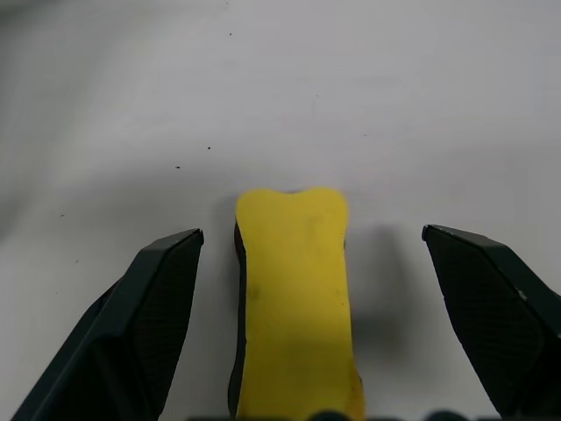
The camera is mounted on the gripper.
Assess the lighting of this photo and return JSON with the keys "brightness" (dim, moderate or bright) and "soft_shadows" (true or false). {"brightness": "moderate", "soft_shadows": true}
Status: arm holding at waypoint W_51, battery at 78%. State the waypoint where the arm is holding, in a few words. Waypoint W_51
For this image, determine the depth of the point at (296,299). I need it in mm. A rough figure will do. 93mm
What's the 3D distance the point at (296,299) to point (517,286)? I need it in mm. A rough figure will do. 50mm
Distance of point (213,139) from the lens? I need it in mm. A rough figure will do. 140mm
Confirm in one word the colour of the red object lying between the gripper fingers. Yellow
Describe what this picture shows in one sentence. An elongated yellow object with dark sides and a notched top end lies on a pale, speckled surface between two dark gripper fingers.
